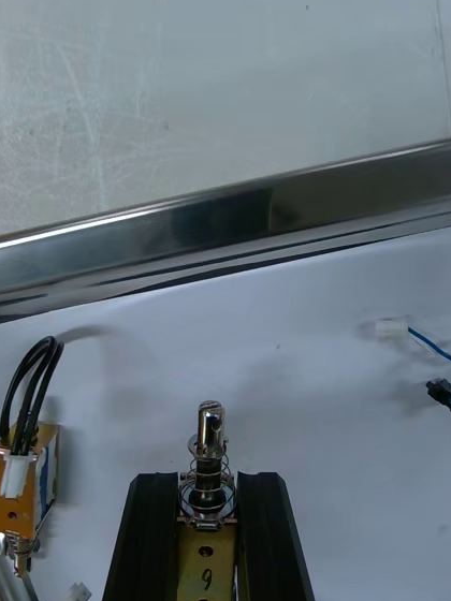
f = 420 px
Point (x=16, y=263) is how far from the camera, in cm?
Somewhere near 8.8 centimeters.

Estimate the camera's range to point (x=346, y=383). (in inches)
Maybe 5.1 inches.

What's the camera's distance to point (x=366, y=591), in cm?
That's 15.0 centimeters.

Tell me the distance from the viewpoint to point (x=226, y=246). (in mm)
89 millimeters or so.

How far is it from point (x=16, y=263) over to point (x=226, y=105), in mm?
It comes to 67 millimeters.

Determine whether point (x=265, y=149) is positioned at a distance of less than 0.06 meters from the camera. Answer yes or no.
No

